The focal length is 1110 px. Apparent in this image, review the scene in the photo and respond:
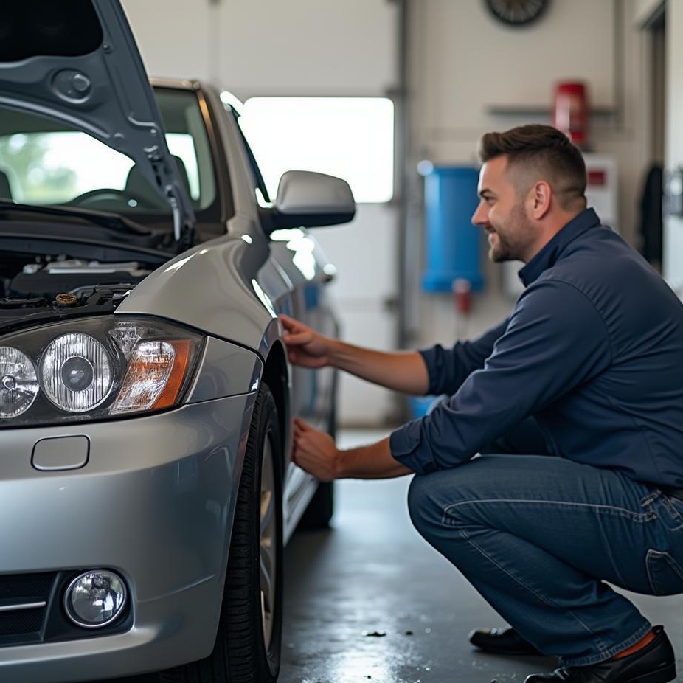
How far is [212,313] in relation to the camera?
73.5 inches

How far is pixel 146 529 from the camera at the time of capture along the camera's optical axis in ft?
5.30

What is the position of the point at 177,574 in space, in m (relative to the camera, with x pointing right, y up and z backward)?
(-0.25, -0.35, -1.68)

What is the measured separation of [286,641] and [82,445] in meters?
1.24

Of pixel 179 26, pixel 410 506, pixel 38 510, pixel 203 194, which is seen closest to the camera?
pixel 38 510

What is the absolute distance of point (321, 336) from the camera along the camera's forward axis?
2767mm

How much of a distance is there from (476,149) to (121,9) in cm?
584

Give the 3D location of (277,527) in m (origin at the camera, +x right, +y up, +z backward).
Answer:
(-0.14, -0.40, -2.36)

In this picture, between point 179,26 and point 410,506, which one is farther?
point 179,26

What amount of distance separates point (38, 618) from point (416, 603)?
1.59m

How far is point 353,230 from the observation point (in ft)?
25.5

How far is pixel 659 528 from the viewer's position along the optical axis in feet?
7.15

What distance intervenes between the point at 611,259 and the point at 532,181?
0.30 metres

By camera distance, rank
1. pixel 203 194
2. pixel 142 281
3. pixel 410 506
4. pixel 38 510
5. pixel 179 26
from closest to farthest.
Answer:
1. pixel 38 510
2. pixel 142 281
3. pixel 410 506
4. pixel 203 194
5. pixel 179 26

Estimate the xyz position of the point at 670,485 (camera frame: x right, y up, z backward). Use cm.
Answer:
(65, -29, -219)

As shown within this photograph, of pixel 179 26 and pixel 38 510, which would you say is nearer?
pixel 38 510

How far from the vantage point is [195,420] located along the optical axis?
67.9 inches

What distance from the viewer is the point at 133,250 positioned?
2258 mm

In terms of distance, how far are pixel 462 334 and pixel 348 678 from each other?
18.2 feet

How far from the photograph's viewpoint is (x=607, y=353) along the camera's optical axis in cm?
223

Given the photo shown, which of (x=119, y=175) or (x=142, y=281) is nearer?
(x=142, y=281)

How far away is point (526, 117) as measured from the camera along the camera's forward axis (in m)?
7.69

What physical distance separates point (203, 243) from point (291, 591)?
1.32 m
